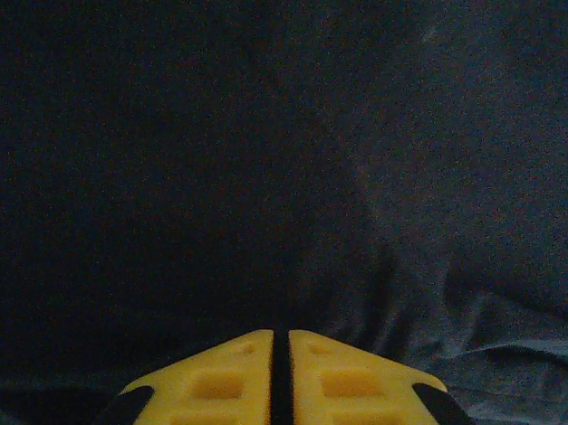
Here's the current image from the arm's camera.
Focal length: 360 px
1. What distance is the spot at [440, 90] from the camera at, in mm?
Approx. 98 millimeters
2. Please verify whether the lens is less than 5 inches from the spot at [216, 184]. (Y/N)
Y
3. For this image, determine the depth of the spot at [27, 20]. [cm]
Approx. 7.0 centimeters
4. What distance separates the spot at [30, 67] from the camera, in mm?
Approx. 76 millimeters
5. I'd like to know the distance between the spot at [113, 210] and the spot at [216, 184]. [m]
Approx. 0.028 meters
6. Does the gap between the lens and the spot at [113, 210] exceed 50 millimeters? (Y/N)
Y
